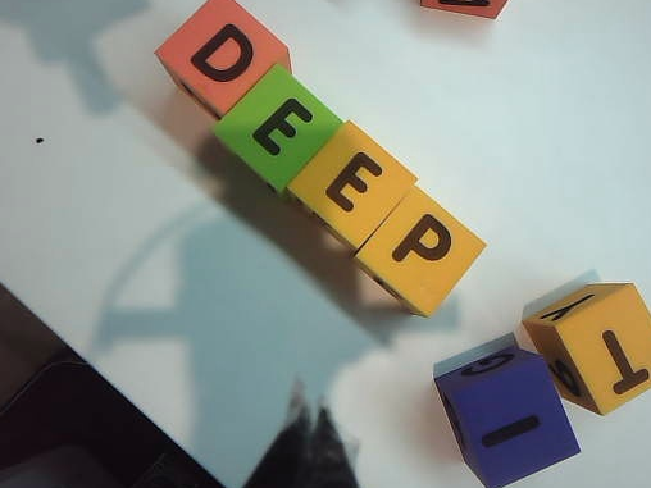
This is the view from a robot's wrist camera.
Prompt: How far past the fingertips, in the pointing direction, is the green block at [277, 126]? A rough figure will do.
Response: 22 centimeters

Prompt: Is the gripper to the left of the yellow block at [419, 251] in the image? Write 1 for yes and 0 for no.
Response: 1

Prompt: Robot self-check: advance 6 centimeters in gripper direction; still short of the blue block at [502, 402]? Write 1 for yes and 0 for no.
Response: 1

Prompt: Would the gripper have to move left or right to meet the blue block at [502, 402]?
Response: right

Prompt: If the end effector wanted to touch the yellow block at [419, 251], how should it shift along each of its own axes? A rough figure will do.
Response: 3 centimeters to the right; 10 centimeters down; 18 centimeters forward

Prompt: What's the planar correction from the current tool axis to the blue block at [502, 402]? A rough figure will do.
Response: 8 centimeters to the right; 16 centimeters down

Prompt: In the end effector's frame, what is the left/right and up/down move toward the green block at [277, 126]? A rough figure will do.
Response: 4 centimeters to the left; 5 centimeters down

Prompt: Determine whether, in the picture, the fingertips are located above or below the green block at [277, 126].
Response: below

